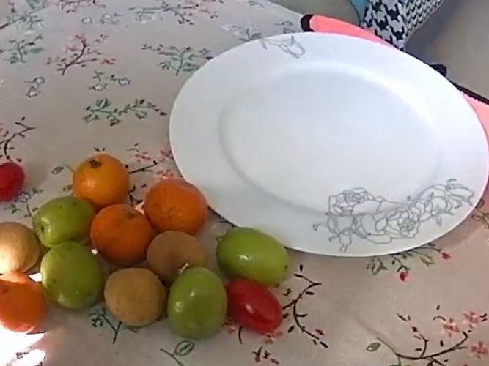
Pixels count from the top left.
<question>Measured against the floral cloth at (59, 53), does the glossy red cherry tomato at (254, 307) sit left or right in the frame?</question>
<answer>Right.</answer>
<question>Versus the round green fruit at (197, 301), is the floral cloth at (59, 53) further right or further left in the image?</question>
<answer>Left.</answer>
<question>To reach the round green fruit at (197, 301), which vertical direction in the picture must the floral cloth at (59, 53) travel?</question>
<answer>Down.</answer>
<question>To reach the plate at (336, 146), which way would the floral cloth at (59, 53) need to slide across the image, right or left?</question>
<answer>Right.</answer>
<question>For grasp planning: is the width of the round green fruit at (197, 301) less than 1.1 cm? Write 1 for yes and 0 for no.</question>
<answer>0</answer>
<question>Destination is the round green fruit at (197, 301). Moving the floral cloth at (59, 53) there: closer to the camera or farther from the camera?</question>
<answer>Closer.</answer>
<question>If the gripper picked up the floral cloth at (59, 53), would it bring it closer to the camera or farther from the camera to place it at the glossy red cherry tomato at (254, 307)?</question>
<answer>Closer.</answer>
